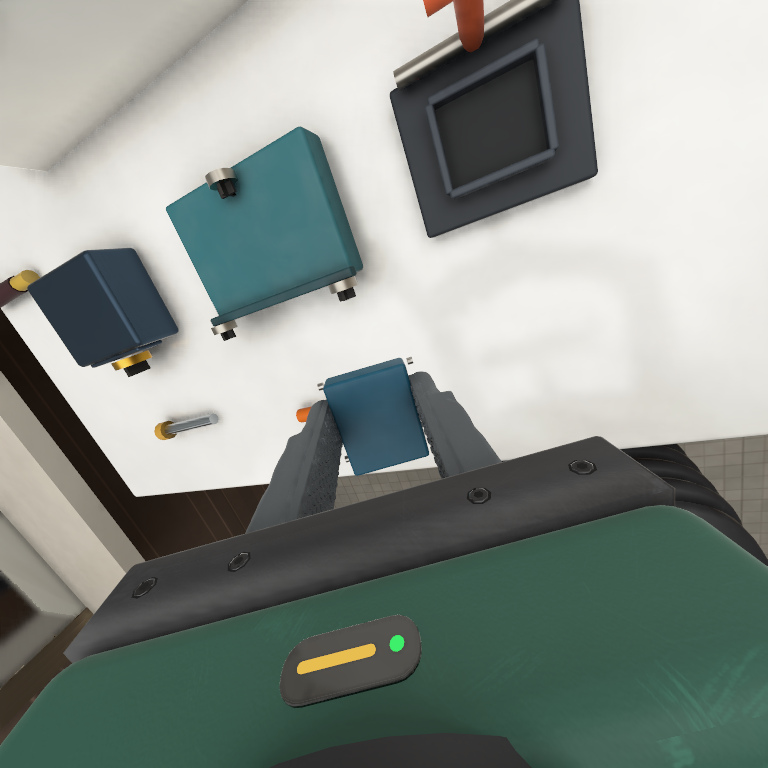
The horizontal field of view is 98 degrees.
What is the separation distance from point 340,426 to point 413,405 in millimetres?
40

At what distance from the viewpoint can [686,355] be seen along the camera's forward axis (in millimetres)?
286

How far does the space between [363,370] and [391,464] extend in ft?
0.18

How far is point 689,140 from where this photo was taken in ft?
0.76

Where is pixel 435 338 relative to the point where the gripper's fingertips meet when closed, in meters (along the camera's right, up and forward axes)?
(0.058, 0.059, 0.158)

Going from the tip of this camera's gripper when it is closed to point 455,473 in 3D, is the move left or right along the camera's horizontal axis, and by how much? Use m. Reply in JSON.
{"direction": "right", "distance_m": 0.025}

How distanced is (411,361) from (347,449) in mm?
59

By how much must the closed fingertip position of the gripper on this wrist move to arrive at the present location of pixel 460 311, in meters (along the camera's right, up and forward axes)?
(0.080, 0.083, 0.139)

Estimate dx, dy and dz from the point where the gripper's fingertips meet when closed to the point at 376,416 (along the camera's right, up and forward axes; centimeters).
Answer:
(0.1, -0.5, -1.1)

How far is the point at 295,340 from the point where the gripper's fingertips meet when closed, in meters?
0.24

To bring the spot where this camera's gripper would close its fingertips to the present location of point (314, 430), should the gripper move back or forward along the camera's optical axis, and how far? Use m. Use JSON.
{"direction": "back", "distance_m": 0.038}

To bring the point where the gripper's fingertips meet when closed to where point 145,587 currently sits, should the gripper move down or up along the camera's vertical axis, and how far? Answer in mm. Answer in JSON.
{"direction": "down", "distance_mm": 30}

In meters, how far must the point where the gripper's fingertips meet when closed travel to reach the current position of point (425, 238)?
0.20

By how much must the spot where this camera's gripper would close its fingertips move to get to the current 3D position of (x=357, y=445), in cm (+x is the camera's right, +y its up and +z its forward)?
(-0.9, -2.1, -0.6)

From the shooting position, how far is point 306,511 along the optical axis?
101 mm

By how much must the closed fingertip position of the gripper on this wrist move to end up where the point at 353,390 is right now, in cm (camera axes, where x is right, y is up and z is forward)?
(-1.0, 0.9, -1.6)

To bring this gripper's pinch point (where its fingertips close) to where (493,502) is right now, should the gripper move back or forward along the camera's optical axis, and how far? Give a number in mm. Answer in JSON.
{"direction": "back", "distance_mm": 122}

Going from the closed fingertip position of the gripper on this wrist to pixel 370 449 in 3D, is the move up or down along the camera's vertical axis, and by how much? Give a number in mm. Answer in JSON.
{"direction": "down", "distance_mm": 23}

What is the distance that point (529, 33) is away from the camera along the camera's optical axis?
0.22 metres

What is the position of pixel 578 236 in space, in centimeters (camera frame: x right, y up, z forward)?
(16.0, 12.1, 27.3)
